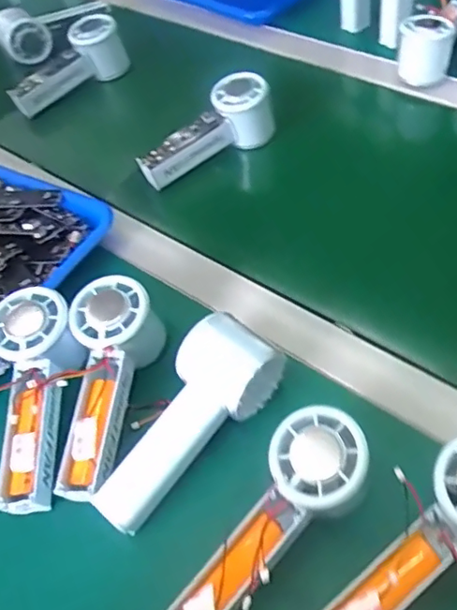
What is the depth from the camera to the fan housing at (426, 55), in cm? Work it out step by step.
Edge pixels: (426, 13), (426, 88)
Physical span parallel to the image plane ≈ 8.3 cm
Span in the image = 88 - 13 = 75 px
Focal length ≈ 560 px
Distance = focal length × physical span / span in the image = 560 × 8.3 / 75 = 62.0 cm
